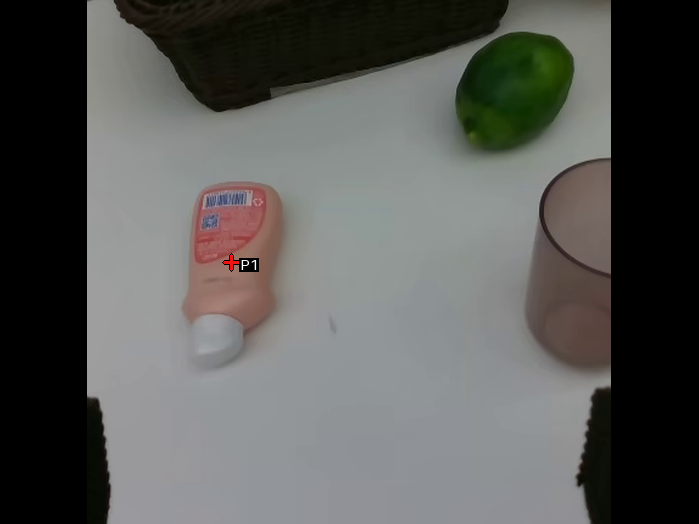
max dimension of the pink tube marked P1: 12.4 centimeters
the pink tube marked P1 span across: 5.4 centimeters
